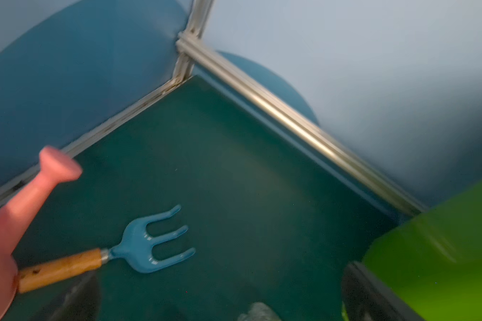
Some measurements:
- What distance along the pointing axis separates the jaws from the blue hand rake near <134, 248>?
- Roughly 6.3 inches.
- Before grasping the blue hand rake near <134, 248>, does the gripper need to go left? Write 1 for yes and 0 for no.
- 1
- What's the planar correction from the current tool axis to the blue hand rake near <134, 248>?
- Left: 4.2 inches and down: 6.9 inches.
